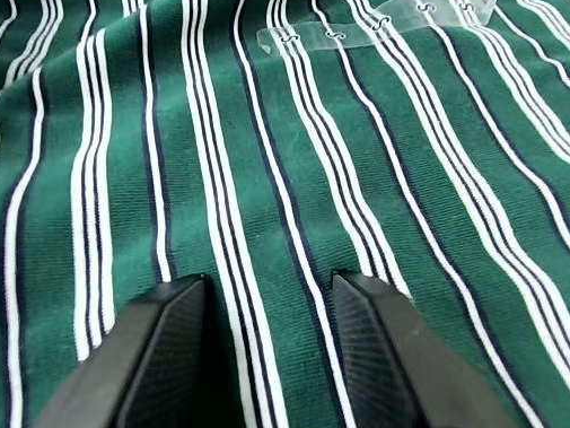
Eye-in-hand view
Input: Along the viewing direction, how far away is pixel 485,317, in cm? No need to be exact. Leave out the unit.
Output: 10
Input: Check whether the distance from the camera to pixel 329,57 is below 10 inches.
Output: yes
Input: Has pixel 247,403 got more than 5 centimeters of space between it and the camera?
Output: yes
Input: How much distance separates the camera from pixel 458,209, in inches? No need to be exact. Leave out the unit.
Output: 5
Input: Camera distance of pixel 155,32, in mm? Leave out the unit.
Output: 139
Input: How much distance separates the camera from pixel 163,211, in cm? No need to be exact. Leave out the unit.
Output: 11
